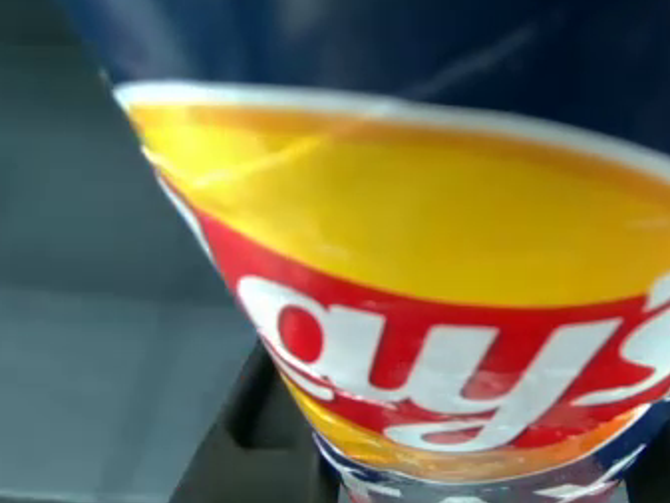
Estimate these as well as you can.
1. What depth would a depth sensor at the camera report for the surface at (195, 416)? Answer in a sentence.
From the viewpoint of this photo, the surface at (195, 416) is 34.3 cm away.
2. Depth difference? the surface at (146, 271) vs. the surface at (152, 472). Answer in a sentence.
From the camera, the surface at (146, 271) is more distant than the surface at (152, 472) by 8.9 cm.
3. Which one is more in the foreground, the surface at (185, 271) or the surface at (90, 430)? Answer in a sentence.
Of the surface at (185, 271) and the surface at (90, 430), the one in front from the camera's view is the surface at (90, 430).
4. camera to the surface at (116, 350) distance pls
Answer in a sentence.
The scene depth at the surface at (116, 350) is 37.5 cm.
